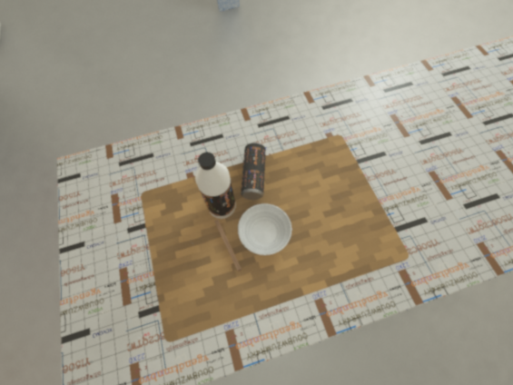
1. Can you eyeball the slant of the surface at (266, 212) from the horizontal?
41 deg
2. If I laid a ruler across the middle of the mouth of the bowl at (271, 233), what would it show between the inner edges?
11.1 centimeters
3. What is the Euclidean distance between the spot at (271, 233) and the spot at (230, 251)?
9.9 centimeters
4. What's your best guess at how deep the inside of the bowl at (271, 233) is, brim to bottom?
2.8 centimeters
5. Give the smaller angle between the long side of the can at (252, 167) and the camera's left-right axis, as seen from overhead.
87 deg
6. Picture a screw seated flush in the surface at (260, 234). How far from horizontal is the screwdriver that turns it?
90 deg
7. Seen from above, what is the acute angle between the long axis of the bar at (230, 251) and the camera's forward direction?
23 deg
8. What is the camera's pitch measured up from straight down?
26 deg
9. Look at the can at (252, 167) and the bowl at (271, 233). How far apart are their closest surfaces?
2.1 centimeters
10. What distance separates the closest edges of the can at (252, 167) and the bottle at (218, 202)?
1.7 centimeters
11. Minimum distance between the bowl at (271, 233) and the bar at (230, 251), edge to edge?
3.1 centimeters
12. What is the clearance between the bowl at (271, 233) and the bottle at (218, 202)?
3.1 centimeters
